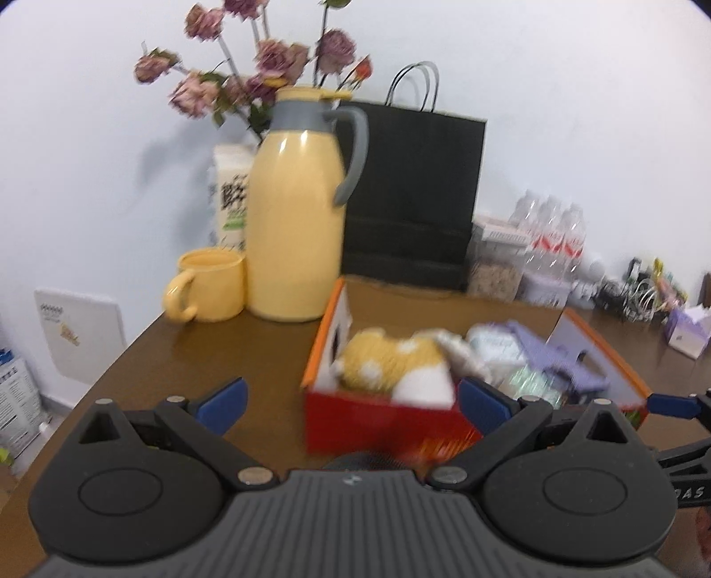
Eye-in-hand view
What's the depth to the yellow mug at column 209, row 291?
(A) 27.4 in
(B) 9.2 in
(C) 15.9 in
C
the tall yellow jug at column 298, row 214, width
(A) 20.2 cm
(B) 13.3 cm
B
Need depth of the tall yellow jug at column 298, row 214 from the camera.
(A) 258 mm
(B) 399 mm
B
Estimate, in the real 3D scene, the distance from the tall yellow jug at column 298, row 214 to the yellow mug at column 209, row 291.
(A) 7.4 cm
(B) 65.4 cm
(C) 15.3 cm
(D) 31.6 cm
C
